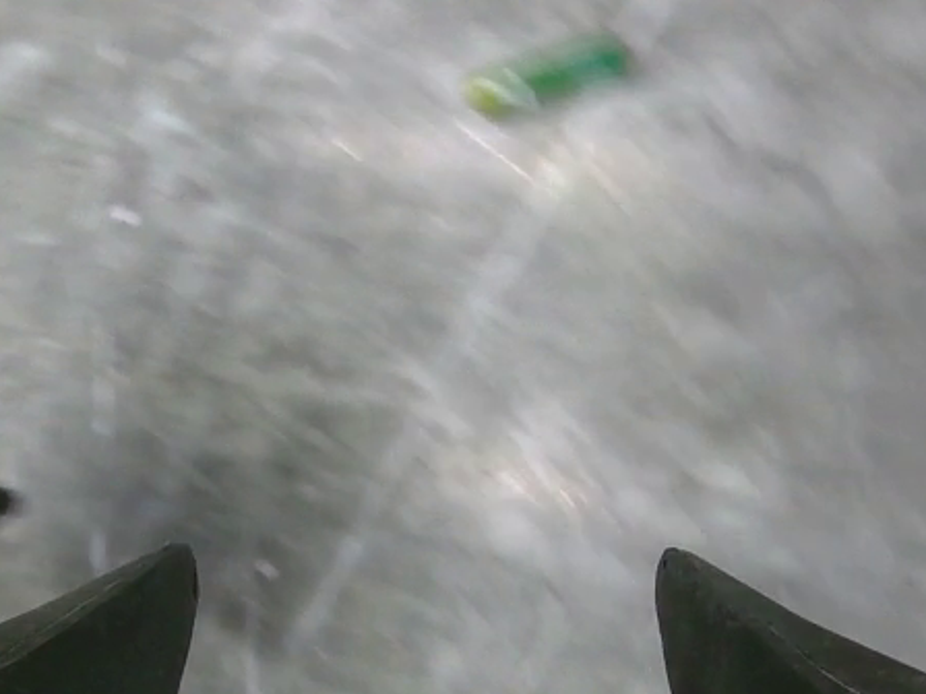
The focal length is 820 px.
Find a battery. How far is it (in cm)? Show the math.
Pixel: (521, 85)
Opposite edges: (469, 102), (627, 49)
Size in the image = sqrt((627 - 469)**2 + (102 - 49)**2) = 167 px
Physical size ~ 4.8 cm
Depth = focal length * physical size / size in the image = 820 * 4.8 / 167 = 23.6 cm
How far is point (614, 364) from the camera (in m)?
0.239
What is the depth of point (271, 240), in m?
0.279
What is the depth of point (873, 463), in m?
0.216
